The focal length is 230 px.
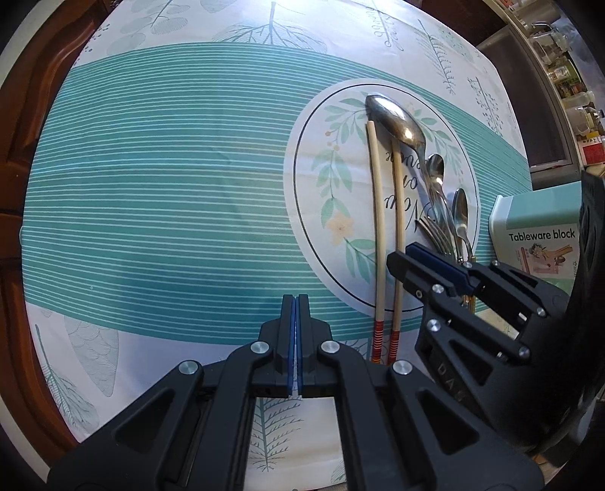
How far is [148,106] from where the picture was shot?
12.1cm

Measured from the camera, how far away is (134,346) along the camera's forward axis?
116 mm

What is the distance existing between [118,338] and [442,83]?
38.7cm

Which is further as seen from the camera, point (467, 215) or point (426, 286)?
point (467, 215)

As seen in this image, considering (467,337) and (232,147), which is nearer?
(467,337)

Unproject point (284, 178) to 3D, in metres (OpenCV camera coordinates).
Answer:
(-0.007, -0.037, 0.142)

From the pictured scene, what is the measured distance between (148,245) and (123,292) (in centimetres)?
3.8

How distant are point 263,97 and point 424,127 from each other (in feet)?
0.468

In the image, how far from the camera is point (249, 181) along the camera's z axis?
5.39 inches

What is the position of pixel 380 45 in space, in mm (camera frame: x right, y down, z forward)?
(86, -197, 166)

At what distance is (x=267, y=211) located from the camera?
0.456 ft

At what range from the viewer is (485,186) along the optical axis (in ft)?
0.624

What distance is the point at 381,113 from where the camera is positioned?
0.497ft

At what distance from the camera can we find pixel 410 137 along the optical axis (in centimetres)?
15.0

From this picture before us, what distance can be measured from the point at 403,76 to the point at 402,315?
0.220 metres

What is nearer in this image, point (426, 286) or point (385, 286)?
point (426, 286)

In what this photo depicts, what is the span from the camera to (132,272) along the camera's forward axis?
119 mm
